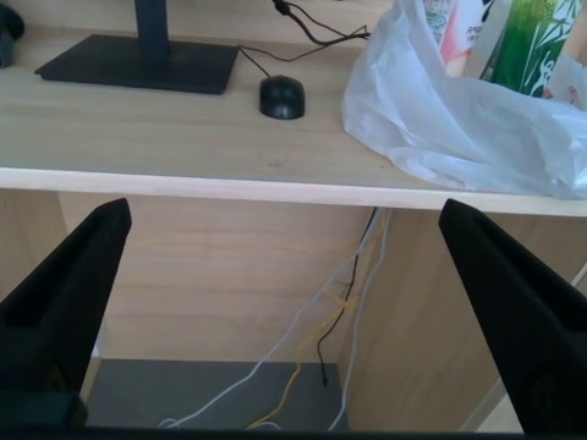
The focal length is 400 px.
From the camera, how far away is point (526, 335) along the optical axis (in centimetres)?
9.3

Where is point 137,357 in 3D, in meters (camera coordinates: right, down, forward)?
(-0.490, 0.433, 1.204)

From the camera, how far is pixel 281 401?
113.5 centimetres

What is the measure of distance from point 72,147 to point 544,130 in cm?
35.8

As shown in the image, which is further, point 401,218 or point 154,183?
point 401,218

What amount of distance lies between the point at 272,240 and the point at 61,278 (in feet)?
2.85

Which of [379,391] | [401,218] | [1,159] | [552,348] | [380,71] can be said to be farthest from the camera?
[379,391]

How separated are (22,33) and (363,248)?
0.77 meters

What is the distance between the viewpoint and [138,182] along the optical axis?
30.2cm

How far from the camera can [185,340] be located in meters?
1.17

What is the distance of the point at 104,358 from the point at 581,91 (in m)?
1.29

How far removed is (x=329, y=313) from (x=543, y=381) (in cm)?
103.5

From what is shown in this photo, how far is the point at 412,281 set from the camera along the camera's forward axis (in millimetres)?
777

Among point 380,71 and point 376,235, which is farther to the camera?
point 376,235

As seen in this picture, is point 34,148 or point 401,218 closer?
point 34,148

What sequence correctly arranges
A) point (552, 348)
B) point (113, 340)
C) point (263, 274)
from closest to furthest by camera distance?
point (552, 348), point (263, 274), point (113, 340)

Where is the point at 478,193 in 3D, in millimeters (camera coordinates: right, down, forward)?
(152, -22, 343)

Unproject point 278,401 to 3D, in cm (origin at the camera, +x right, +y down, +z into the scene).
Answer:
(-4.5, 52.3, 113.4)

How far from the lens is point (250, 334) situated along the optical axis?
3.812 ft

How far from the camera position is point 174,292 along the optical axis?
3.412 ft

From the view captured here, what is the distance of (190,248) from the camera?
3.127ft

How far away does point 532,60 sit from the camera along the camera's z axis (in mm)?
419

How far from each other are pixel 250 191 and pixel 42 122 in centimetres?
22.0
